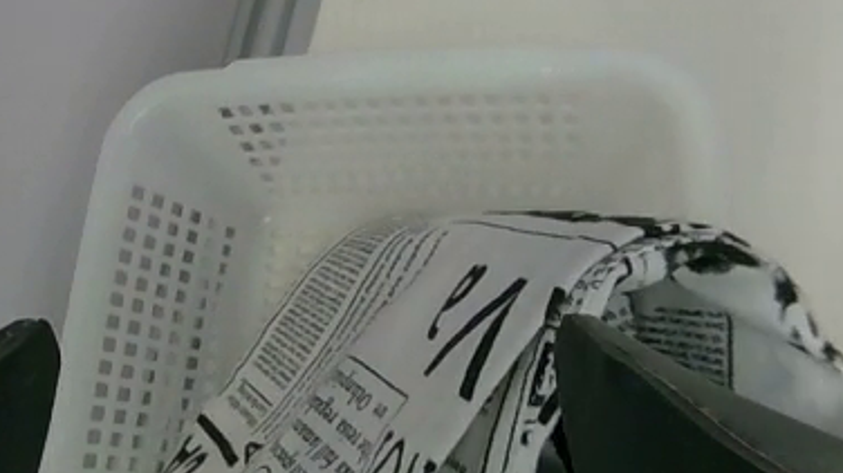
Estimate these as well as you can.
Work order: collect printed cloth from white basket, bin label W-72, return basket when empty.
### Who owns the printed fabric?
The photo can't tell me that.

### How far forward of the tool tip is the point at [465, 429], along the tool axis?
About 1.5 inches.

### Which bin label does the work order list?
W-72

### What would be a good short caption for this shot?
Newsprint-patterned material in a white basket

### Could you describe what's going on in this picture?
A white plastic basket with perforated sides sits on a pale surface. A piece of white material with black newspaper-style print lies in it and arches up toward the right. Dark gripper fingers show at the left and right edges, the right one overlapping the material.

